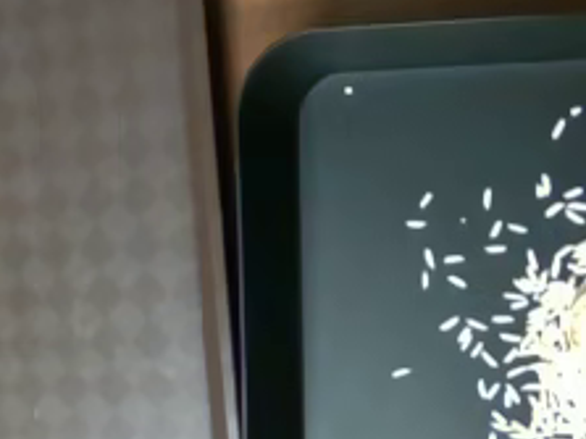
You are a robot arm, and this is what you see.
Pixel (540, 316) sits 0.277 meters from the camera.
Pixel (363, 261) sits 0.288 meters from the camera.
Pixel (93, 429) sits 0.318 meters from the camera.
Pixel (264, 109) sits 0.270 meters from the camera.
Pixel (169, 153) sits 0.301 meters from the camera.
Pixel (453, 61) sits 0.274 meters from the camera.
